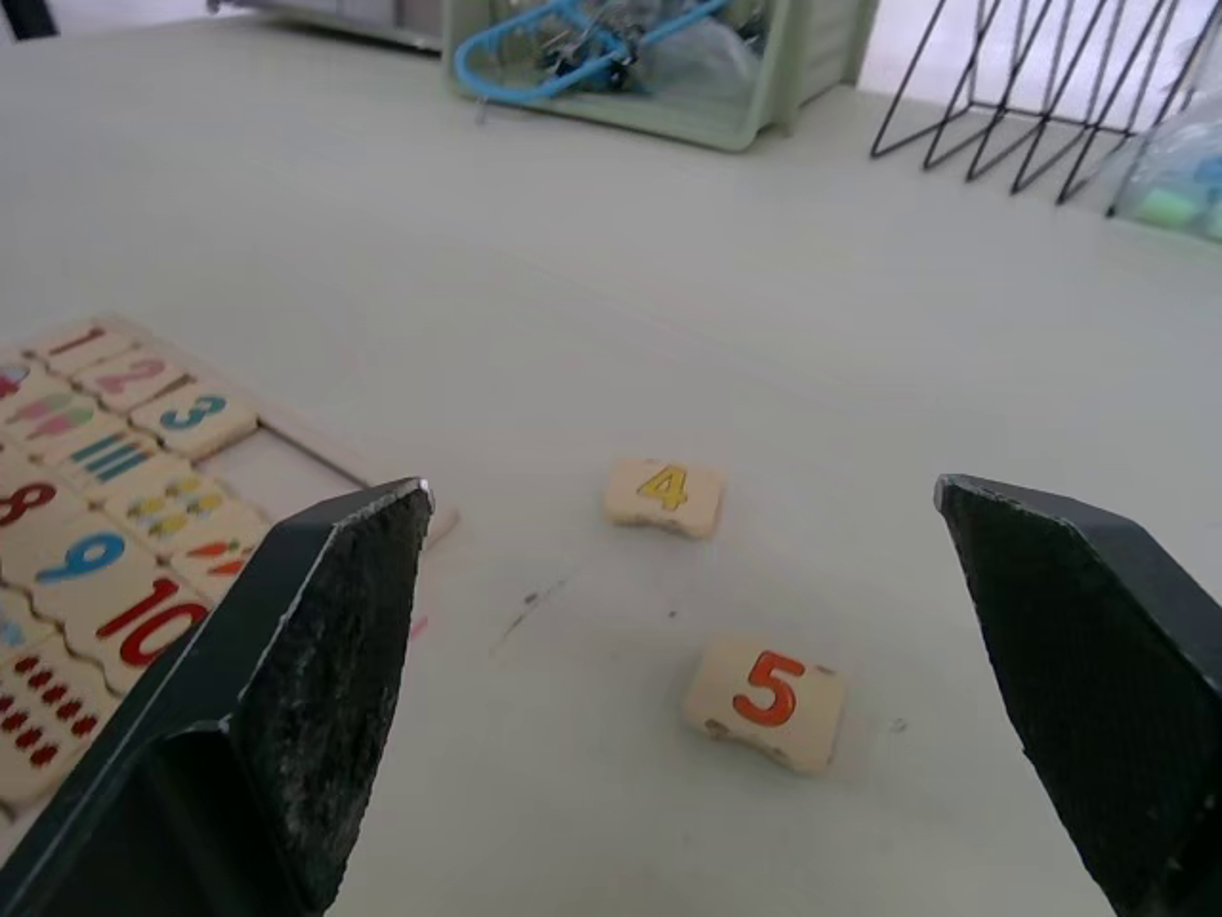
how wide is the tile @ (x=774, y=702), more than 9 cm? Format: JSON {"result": false}
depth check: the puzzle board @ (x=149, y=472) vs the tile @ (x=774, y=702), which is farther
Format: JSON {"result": "puzzle board"}
